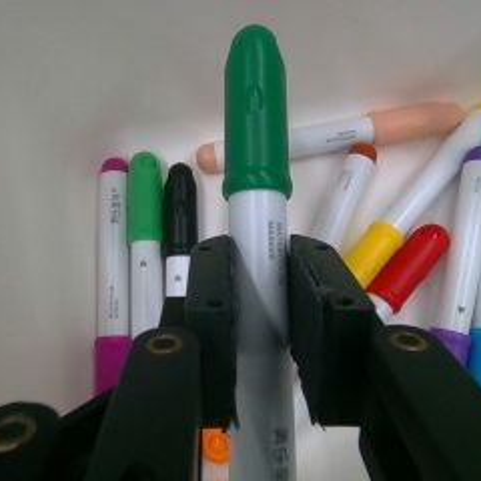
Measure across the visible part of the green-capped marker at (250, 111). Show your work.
Real size ≈ 1.5 cm
Edges: (224, 113), (284, 109)
Apparent size = √((284 - 224)² + (113 - 109)²) = 60 px
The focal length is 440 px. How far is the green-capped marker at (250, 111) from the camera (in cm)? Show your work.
Depth = focal length · real size / apparent size = 440 · 1.5 / 60 = 11.0 cm
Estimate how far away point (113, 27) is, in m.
0.164
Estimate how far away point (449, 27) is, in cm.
17.9
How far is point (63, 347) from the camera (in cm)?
18.1
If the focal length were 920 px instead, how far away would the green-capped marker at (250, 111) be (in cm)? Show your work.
Depth = focal length · real size / apparent size = 920 · 1.5 / 60 = 23.0 cm
